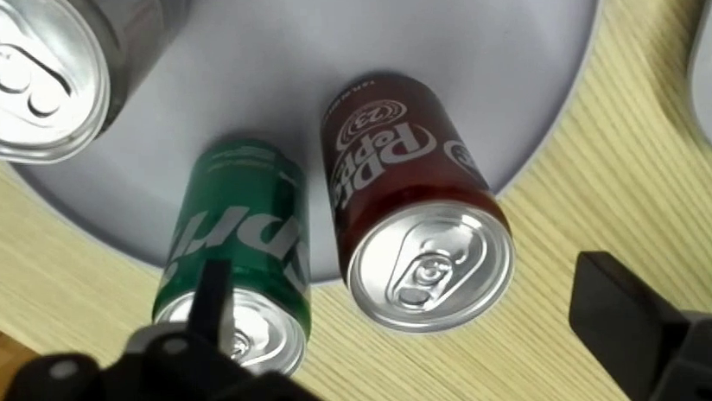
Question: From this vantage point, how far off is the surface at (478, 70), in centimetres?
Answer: 27.9

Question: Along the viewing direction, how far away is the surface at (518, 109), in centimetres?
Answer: 28.8

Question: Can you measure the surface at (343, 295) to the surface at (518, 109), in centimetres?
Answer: 12.8

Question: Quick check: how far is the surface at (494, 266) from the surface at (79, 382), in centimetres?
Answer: 13.1

